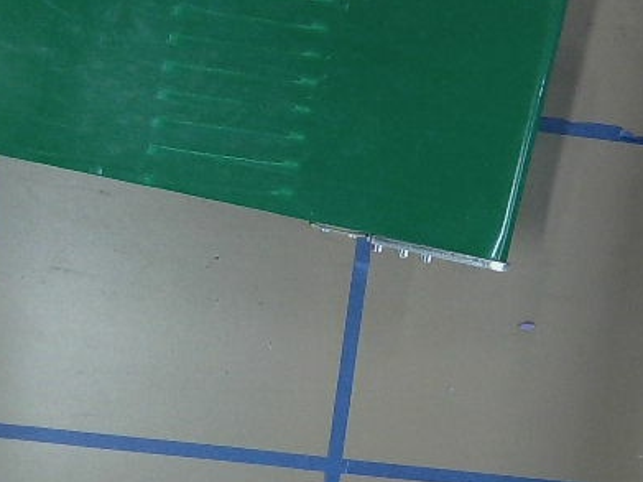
Input: Check if the surface at (x=86, y=428) is closer to camera than the surface at (x=400, y=71). (yes/no)
Output: no
Input: How far is the surface at (x=413, y=268) from me, looking through this camera?
Output: about 49.4 centimeters
Input: If you stretched a string from the surface at (x=587, y=481) straight to the surface at (x=466, y=231), how long would it be?
Output: about 21.9 centimeters
Input: In this picture, how far from the camera is the surface at (x=303, y=407)?
Output: about 50.6 centimeters
Input: In three-dimensional space, how far apart are the surface at (x=86, y=428) and the surface at (x=303, y=407)?
Output: about 14.3 centimeters
Input: Which object, the surface at (x=466, y=231) or the surface at (x=587, y=481), has more distance to the camera?
Output: the surface at (x=587, y=481)
